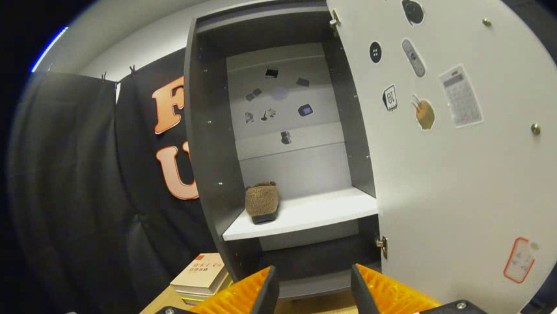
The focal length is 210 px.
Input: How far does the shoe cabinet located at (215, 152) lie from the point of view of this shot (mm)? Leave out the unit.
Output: 488
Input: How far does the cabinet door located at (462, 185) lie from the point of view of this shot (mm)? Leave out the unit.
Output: 145
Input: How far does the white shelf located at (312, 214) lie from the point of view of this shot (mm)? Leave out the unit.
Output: 425
